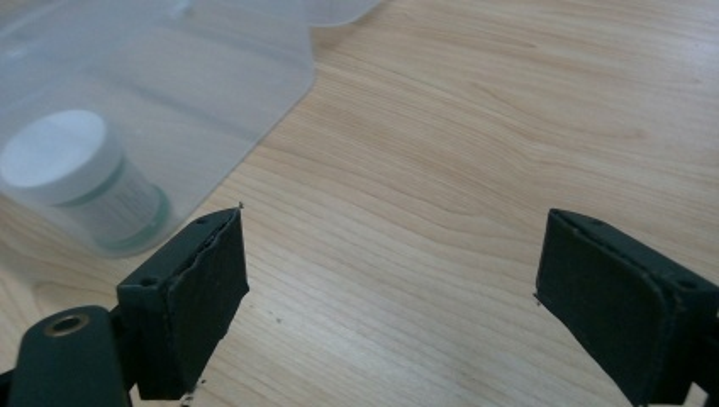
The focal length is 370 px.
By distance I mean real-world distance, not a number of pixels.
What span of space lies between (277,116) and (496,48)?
160 millimetres

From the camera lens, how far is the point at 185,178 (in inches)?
7.35

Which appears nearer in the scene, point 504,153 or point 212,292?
point 212,292

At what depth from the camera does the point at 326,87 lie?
0.797 feet

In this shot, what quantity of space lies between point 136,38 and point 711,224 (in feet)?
0.84

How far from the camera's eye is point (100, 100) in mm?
132

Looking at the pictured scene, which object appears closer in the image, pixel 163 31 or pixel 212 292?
pixel 212 292

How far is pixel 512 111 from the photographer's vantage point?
0.22 meters

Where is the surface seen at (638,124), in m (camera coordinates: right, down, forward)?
(0.160, -0.045, 0.209)

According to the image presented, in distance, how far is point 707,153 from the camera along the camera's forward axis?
7.64 inches

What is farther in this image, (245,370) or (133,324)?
(245,370)

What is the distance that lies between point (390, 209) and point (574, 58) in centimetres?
17.4

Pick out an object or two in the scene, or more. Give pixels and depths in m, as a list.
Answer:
- jar [80,180]: 0.138 m

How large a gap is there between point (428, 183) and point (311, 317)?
8.9cm

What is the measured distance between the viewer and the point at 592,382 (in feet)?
0.45

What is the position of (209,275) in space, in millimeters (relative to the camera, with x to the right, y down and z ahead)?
(-31, 15, 77)

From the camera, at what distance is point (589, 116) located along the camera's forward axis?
0.704 ft

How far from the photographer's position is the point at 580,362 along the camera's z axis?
14.0 centimetres
